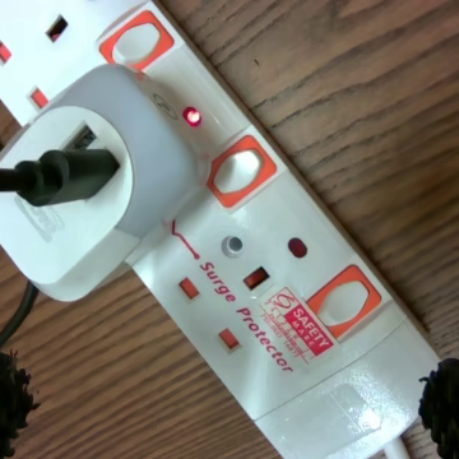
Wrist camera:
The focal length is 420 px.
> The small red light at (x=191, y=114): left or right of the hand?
Left
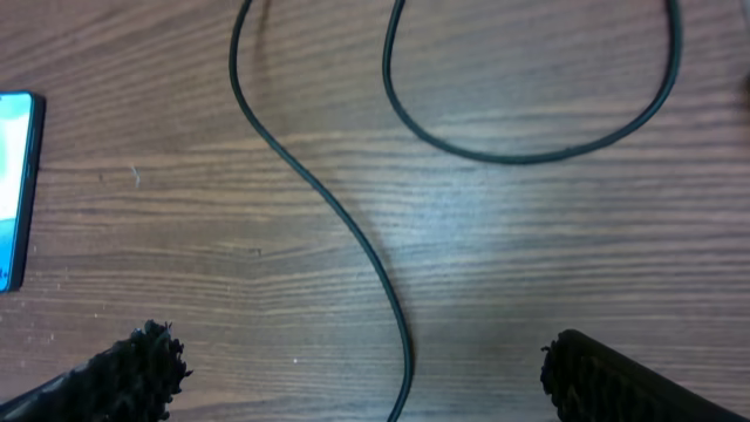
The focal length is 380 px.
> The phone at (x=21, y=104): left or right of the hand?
Left
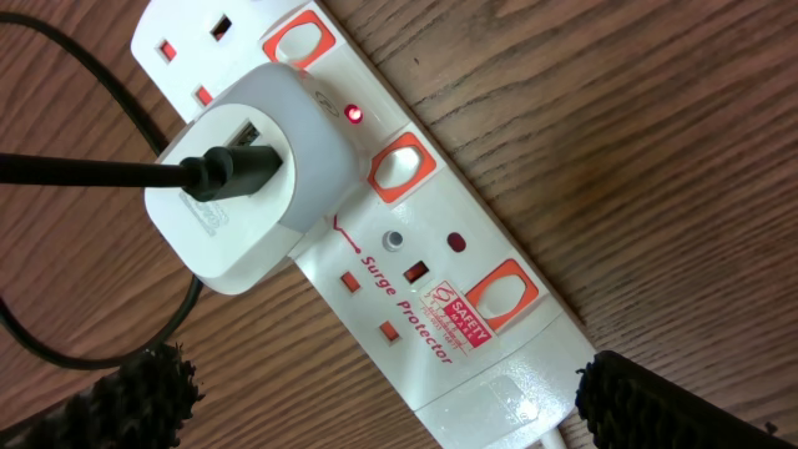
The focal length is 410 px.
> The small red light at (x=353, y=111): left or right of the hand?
Left
